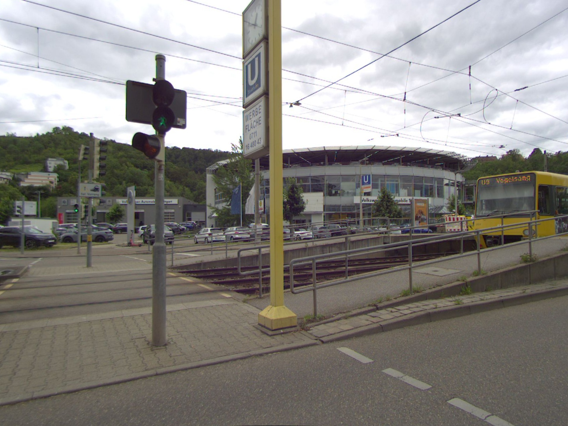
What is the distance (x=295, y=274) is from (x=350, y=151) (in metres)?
49.2

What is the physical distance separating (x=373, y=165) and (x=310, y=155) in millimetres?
12079

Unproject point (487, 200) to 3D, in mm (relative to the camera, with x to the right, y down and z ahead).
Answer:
(9348, -535, 16312)

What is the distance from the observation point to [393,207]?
40.2 m

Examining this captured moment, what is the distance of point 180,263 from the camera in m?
12.7

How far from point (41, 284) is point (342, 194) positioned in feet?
158

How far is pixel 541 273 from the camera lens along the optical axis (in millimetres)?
8502

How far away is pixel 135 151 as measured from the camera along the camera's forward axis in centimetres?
394

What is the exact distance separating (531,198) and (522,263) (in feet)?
23.7

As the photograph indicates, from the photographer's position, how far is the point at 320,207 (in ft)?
170

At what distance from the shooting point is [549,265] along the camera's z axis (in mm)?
8709

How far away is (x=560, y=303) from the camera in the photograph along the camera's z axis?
6674 millimetres

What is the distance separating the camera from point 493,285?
24.1 feet

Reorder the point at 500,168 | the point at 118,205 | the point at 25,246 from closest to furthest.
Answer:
the point at 500,168 < the point at 25,246 < the point at 118,205

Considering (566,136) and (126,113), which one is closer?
(126,113)

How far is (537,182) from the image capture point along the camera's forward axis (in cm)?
1400

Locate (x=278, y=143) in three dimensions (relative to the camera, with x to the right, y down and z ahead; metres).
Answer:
(-0.08, -0.95, 4.97)

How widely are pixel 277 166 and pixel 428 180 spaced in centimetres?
5755

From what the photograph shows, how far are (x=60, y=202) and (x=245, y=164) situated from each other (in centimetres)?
4649

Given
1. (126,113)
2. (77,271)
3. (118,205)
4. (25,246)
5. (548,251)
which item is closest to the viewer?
(126,113)

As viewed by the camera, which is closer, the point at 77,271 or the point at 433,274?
the point at 433,274

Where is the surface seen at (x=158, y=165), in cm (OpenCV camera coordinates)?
(-152, -55, 420)

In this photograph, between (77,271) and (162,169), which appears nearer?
(162,169)
